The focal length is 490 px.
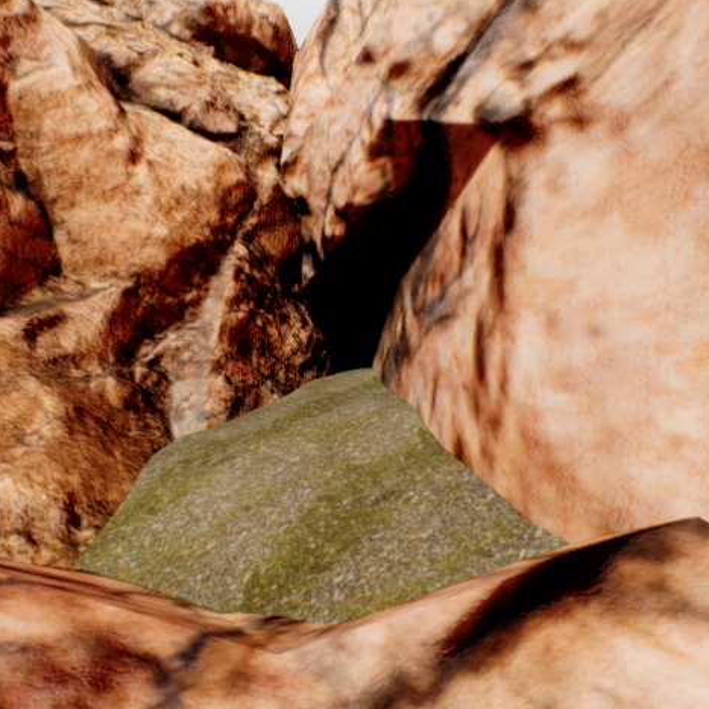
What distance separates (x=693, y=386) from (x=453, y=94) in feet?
15.8

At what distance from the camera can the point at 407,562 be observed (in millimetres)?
4435

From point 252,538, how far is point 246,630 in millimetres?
1806

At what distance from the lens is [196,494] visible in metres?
6.92

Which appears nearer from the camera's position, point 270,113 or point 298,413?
point 298,413

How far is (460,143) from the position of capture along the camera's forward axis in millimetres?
6568

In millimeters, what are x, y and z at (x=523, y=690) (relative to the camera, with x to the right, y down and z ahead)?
(855, 1710, 2610)

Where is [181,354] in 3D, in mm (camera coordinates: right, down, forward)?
(-3456, -17, 9524)

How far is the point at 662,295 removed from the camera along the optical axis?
3618 mm

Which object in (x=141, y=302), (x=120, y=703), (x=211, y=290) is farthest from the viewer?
(x=211, y=290)

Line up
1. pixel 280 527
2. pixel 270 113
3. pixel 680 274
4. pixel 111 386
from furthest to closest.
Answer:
1. pixel 270 113
2. pixel 111 386
3. pixel 280 527
4. pixel 680 274

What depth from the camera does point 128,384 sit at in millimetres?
8631

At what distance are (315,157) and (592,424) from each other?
808 centimetres

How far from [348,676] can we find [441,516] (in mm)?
2316

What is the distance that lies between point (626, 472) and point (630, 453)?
15cm

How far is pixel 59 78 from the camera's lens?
723 centimetres

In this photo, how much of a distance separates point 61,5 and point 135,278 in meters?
6.10

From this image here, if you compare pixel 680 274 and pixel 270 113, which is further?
pixel 270 113

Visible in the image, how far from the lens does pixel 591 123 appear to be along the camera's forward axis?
4.45 meters

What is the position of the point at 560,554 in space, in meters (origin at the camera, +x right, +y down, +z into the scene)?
(1.44, 1.39, 3.54)

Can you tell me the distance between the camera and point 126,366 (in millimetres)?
8691

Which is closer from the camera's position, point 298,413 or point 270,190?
point 298,413

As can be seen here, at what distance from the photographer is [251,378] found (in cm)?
1050
